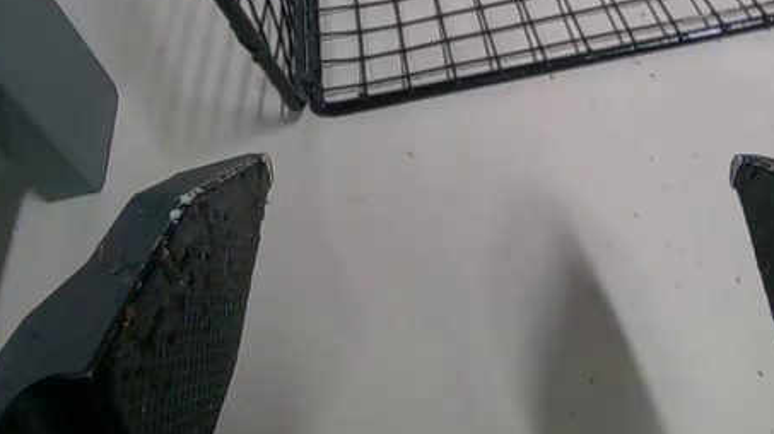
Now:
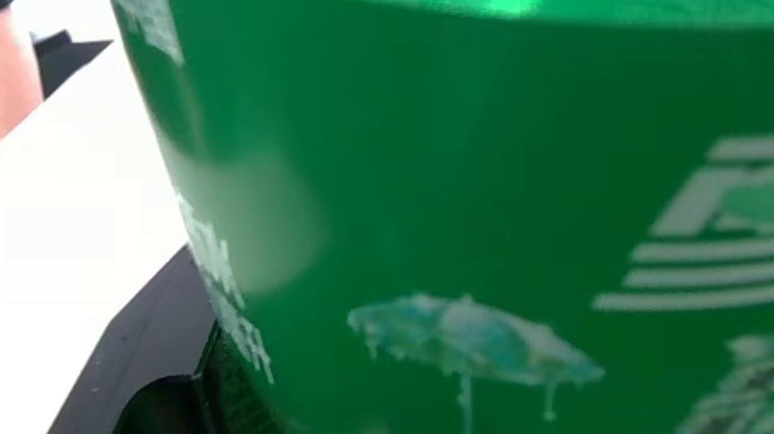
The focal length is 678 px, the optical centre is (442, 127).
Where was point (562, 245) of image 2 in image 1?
out of view
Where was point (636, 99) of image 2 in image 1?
out of view
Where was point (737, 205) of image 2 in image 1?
out of view
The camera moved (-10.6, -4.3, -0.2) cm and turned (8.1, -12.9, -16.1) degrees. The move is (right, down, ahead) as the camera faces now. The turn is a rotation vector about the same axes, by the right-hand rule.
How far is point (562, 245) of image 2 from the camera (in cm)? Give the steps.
In image 1: out of view, so can't triangulate
Depth ≈ 4.4 cm
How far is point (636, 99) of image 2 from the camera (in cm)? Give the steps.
In image 1: out of view, so can't triangulate
Depth ≈ 4.0 cm
